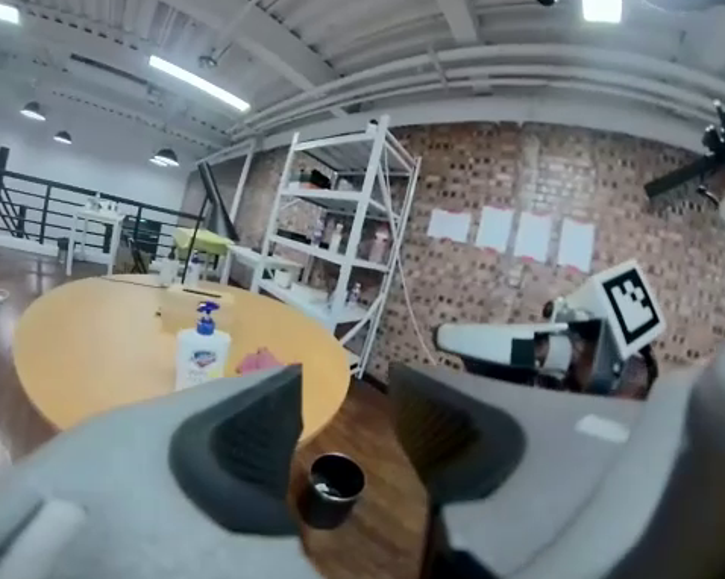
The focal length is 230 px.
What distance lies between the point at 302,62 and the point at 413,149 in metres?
1.314

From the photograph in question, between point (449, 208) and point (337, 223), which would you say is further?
point (337, 223)

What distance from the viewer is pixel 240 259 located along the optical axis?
2.202 m

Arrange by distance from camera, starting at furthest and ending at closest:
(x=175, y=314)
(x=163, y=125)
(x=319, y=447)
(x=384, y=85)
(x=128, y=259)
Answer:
(x=163, y=125) > (x=128, y=259) > (x=384, y=85) > (x=319, y=447) > (x=175, y=314)

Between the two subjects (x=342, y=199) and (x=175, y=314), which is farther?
(x=342, y=199)

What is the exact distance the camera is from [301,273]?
2360mm

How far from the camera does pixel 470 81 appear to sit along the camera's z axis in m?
1.148

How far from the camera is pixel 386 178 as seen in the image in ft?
4.858

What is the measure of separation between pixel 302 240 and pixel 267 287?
482mm

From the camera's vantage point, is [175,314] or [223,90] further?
[223,90]

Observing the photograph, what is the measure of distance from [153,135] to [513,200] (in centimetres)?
640.8

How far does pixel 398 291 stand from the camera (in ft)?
5.737

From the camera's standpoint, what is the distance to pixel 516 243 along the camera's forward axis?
1.289 metres

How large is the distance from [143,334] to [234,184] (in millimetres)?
3890

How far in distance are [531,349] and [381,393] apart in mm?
1869

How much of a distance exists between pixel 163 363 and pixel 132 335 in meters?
0.132

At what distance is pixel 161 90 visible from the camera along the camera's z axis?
1.816 metres

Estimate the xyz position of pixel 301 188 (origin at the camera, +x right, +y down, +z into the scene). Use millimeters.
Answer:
(-471, -780, 1615)

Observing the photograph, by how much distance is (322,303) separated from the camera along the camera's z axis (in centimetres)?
166.9

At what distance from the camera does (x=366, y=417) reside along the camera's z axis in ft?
4.905

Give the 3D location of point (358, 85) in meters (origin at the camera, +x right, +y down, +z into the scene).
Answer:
(0.010, -1.877, 1.622)

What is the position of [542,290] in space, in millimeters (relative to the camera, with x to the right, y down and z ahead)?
(1082, 36, 1220)

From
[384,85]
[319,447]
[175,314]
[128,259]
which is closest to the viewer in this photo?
[175,314]
